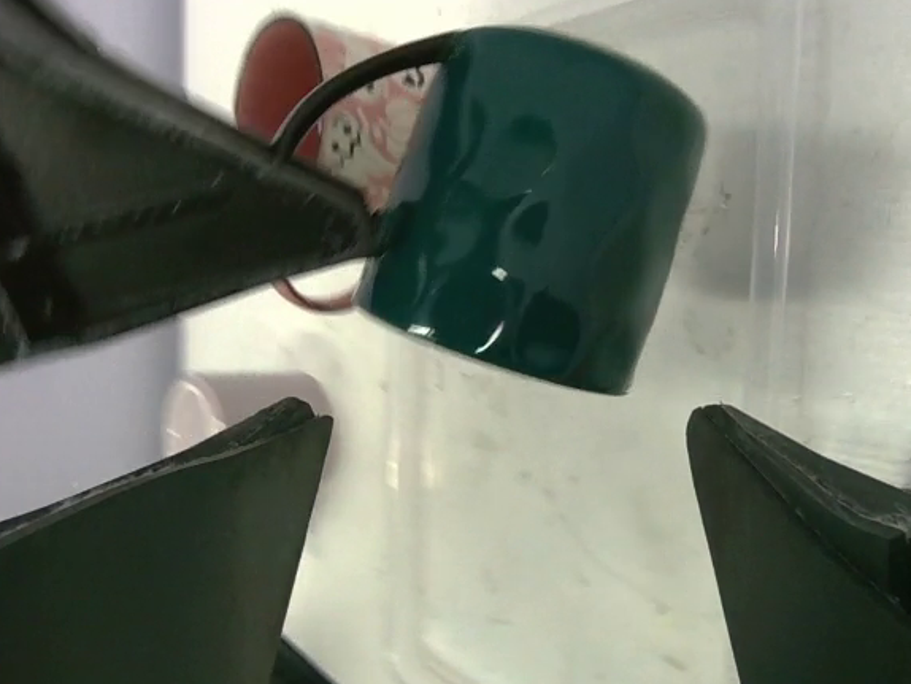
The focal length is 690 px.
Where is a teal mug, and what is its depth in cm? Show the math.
Pixel: (529, 221)
Edges: (430, 341), (527, 28)
Apparent size = sqrt((527 - 430)^2 + (341 - 28)^2) = 328 px
Physical size ≈ 8.2 cm
Depth = focal length * physical size / apparent size = 690 * 8.2 / 328 = 17.2 cm
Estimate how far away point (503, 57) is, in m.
0.17
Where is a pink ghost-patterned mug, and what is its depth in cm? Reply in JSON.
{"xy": [300, 51], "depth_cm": 29.9}
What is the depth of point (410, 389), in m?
0.43
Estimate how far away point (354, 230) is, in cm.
17.2
